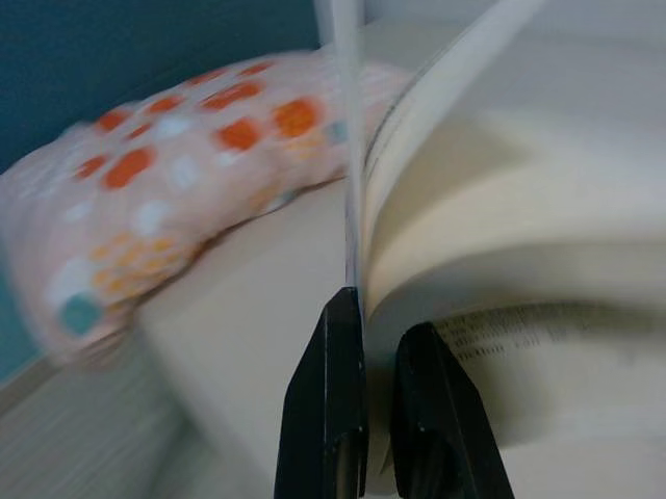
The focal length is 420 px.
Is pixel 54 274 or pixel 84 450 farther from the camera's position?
pixel 84 450

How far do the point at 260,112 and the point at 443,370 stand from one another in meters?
0.541

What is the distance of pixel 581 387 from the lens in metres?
0.100

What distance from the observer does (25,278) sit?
49.4 centimetres

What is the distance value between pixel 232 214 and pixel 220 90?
0.205m

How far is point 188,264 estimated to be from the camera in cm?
53.6

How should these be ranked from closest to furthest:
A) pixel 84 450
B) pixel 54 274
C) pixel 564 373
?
1. pixel 564 373
2. pixel 54 274
3. pixel 84 450

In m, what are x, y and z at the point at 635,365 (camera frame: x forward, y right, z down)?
(0.103, 0.073, 0.029)

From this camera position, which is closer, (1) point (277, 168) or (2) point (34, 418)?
(1) point (277, 168)

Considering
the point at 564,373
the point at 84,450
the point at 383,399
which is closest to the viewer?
the point at 383,399

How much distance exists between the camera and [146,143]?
543mm

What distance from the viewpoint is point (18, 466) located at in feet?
2.828

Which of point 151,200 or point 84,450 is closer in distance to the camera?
point 151,200

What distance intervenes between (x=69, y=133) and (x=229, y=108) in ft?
0.909

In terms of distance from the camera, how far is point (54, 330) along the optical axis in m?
0.475

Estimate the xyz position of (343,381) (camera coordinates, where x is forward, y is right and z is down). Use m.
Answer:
(0.071, 0.002, 0.023)

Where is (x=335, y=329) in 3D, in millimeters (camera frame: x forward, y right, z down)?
(80, 1, 16)

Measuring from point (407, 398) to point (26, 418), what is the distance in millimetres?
1139

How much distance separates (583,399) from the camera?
9.9 cm

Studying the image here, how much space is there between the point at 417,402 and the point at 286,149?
1.686 ft

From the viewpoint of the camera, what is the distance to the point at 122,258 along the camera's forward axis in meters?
0.486

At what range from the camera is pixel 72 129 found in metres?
0.672

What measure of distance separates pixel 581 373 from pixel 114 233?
0.498m
